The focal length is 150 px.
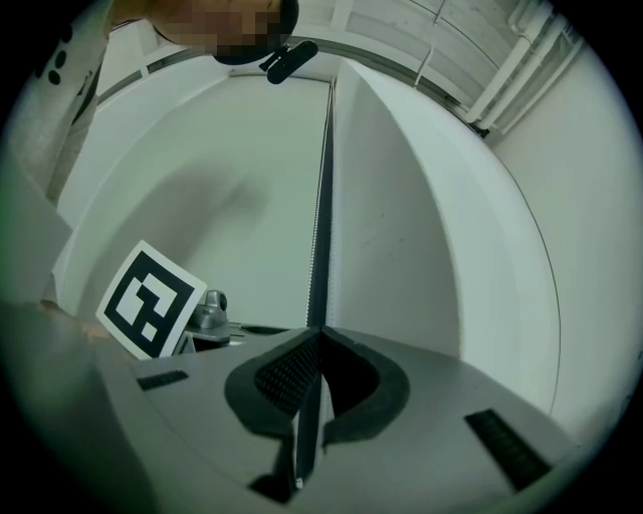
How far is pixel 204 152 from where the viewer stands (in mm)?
281

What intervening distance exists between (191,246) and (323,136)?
448 mm

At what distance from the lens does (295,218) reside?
270 millimetres

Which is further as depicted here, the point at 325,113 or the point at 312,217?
the point at 325,113

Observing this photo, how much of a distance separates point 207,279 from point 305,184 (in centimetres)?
25.7

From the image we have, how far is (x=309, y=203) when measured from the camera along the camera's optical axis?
0.948ft

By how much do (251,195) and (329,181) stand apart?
0.176 metres

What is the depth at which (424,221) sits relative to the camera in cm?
6.9

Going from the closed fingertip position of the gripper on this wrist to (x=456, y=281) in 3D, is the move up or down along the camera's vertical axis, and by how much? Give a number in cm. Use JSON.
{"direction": "up", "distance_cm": 4.2}

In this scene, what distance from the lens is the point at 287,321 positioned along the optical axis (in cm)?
21.0

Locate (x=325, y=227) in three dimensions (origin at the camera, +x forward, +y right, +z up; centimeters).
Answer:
(29.1, 0.6, 5.3)

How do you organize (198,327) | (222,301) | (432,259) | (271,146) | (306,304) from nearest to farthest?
(432,259) < (198,327) < (222,301) < (306,304) < (271,146)

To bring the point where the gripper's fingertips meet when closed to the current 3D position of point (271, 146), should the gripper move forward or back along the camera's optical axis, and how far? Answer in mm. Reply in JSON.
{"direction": "forward", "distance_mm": 222}

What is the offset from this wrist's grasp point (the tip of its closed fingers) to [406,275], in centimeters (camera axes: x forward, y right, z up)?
(-2.3, 5.7, 4.1)

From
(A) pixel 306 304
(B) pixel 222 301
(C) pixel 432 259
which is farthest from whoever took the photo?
(A) pixel 306 304

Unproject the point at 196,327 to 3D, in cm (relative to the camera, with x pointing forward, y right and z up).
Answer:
(8.8, -9.4, -5.5)

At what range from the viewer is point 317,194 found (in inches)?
11.95

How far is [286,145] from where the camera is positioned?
340mm

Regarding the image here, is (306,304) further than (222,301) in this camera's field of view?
Yes

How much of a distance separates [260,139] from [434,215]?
1.483 ft

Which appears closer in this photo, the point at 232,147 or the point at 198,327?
the point at 198,327

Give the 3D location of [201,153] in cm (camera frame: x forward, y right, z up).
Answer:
(27.7, -30.1, 25.4)

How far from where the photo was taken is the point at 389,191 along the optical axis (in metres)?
0.105

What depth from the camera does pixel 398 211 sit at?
3.65 inches

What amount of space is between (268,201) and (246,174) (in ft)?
0.303

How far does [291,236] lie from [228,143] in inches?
12.86

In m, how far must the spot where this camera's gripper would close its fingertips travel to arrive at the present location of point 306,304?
0.123
